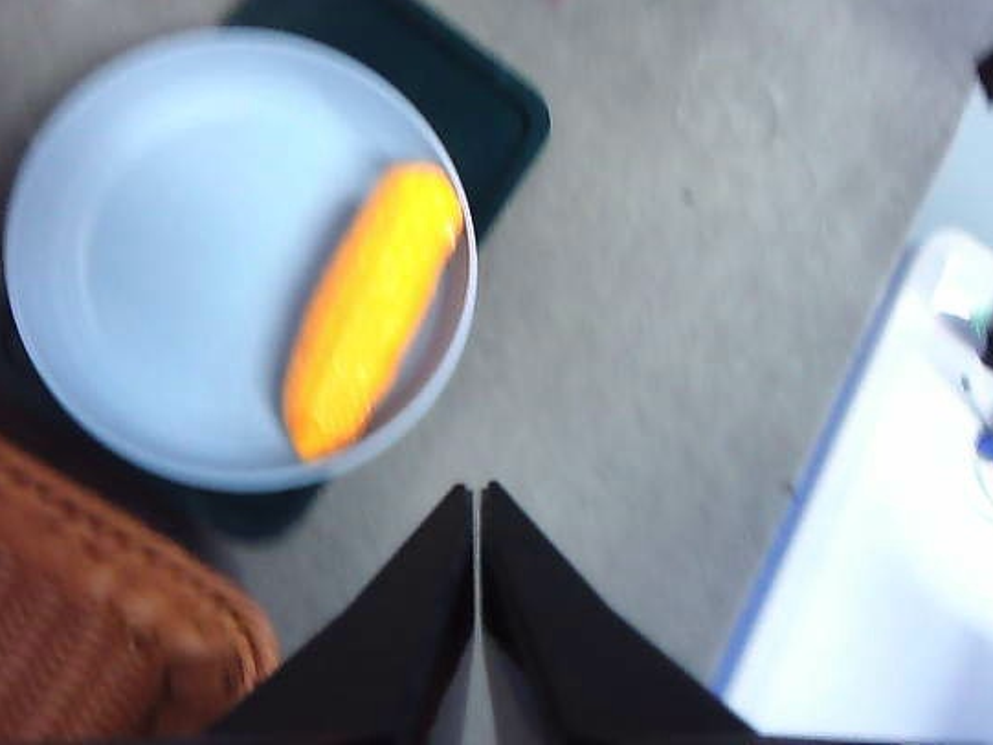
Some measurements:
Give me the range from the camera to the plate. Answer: About 39.1 centimetres.
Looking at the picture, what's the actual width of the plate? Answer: About 20.3 centimetres.
